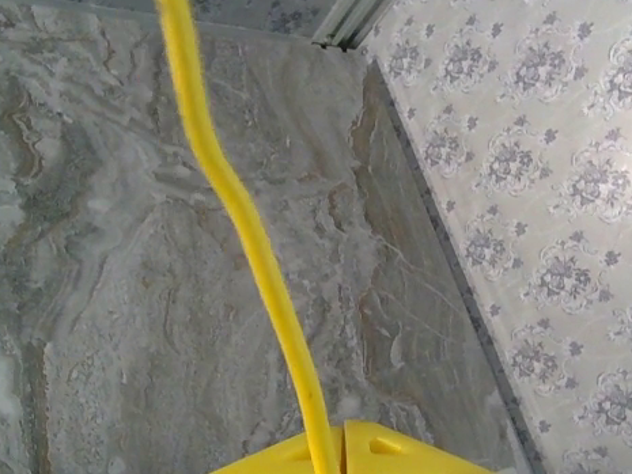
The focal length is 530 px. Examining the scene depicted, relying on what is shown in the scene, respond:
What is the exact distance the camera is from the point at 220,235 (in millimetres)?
422

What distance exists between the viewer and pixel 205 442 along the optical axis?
34.8cm

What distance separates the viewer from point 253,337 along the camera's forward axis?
1.302ft

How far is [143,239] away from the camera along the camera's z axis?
1.279ft

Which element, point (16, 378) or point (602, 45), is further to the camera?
point (602, 45)

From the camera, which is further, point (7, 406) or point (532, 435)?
point (532, 435)

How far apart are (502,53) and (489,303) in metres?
0.239

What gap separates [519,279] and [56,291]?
0.387 meters

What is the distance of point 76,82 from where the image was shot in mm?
420

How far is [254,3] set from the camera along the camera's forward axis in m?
0.583

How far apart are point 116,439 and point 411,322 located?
0.860 feet

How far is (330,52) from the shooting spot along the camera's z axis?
589 millimetres

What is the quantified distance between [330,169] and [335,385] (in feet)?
0.676

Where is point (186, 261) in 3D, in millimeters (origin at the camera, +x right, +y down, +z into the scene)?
(-96, 18, 399)

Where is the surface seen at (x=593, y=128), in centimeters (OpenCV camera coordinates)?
(22.5, -8.8, 42.2)

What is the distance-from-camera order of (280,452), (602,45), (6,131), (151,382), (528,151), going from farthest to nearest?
(528,151), (602,45), (6,131), (151,382), (280,452)

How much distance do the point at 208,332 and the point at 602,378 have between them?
0.325m

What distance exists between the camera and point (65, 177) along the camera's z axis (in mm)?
382

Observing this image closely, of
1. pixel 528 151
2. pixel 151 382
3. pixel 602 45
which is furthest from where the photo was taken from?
pixel 528 151

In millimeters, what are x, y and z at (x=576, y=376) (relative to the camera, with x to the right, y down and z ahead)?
(228, 123, 451)

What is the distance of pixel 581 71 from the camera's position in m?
0.427

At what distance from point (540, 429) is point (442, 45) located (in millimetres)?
392

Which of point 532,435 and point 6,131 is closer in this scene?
point 6,131
